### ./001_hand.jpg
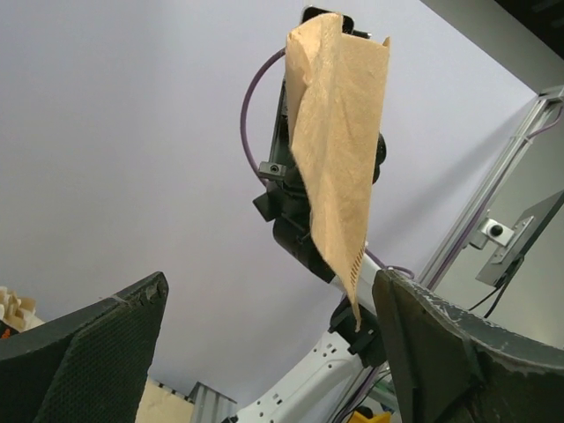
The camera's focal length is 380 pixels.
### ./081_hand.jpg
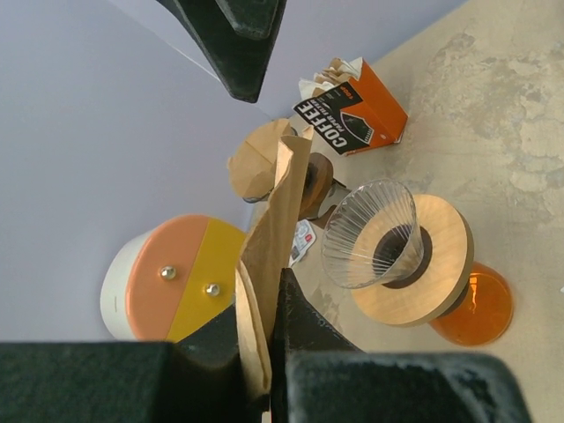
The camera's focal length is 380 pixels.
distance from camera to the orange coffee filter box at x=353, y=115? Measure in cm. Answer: 60.4 cm
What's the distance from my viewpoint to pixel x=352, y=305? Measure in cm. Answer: 53.1 cm
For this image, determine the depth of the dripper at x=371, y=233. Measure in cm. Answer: 35.3 cm
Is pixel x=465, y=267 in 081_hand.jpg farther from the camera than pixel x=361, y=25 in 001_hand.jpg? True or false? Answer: False
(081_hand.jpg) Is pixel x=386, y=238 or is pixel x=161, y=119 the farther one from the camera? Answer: Pixel x=161, y=119
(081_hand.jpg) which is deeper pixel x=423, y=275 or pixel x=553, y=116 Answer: Pixel x=553, y=116
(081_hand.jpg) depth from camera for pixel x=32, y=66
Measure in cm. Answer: 69.7 cm
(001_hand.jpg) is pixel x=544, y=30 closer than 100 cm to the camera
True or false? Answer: False
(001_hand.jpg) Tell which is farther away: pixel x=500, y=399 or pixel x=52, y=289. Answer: Pixel x=52, y=289
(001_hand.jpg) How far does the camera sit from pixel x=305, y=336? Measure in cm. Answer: 81.8 cm
